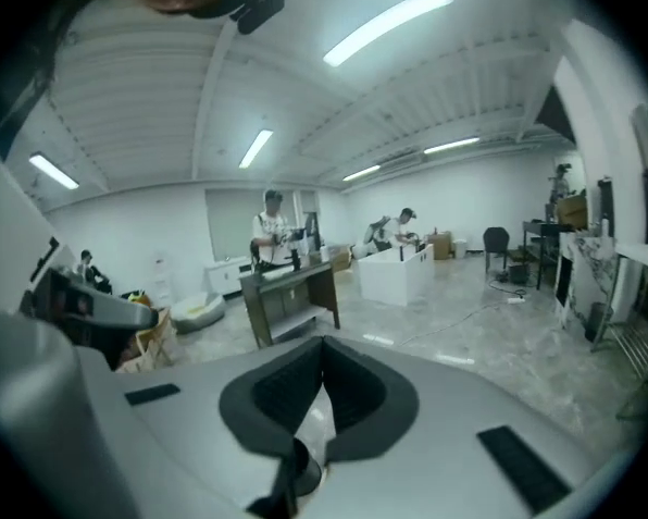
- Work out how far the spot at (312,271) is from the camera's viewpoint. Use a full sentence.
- In camera coordinates, the spot at (312,271) has a depth of 4.6 feet.
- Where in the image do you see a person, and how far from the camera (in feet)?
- (269,231), 5.6 feet
